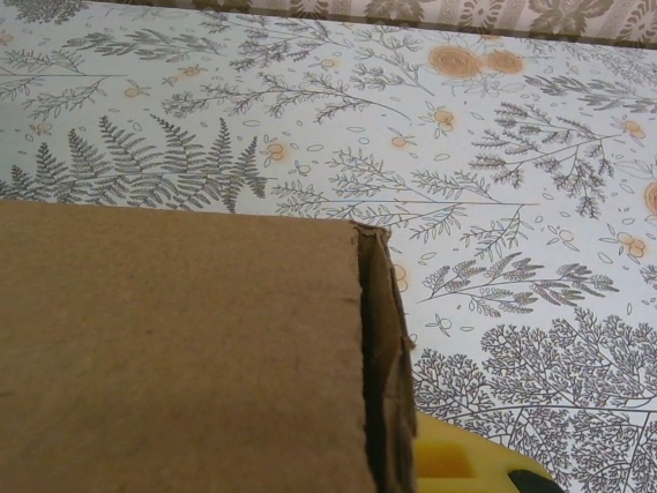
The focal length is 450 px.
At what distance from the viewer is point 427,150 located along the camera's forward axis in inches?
11.33

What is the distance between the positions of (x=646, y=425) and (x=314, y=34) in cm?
32.8

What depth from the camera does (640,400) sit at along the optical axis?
8.15 inches

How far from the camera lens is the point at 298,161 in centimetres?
27.5

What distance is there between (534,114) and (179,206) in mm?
247

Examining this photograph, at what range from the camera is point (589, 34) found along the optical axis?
38.1 cm

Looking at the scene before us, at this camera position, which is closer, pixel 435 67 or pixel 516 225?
pixel 516 225

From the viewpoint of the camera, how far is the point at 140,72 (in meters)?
0.31

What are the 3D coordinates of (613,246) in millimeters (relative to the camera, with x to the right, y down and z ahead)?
(166, 0, 256)

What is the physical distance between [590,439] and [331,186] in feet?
0.60

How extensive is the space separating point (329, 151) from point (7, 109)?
20.1cm

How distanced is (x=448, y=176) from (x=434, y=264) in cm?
6.7

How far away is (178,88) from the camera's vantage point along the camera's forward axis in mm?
304

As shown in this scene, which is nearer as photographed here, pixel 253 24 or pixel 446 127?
pixel 446 127

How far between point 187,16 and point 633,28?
1.217 ft

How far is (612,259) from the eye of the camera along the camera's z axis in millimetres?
251

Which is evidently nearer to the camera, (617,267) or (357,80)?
(617,267)

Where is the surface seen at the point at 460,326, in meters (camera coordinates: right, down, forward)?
(0.066, 0.040, 0.222)

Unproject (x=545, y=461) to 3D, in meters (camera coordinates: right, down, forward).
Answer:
(0.094, 0.093, 0.190)

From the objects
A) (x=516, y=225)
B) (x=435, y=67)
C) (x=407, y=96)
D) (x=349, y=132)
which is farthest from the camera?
(x=435, y=67)

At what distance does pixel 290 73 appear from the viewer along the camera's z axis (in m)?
0.32

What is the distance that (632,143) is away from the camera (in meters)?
0.31

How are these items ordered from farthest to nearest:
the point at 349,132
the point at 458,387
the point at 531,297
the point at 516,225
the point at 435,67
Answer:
1. the point at 435,67
2. the point at 349,132
3. the point at 516,225
4. the point at 531,297
5. the point at 458,387
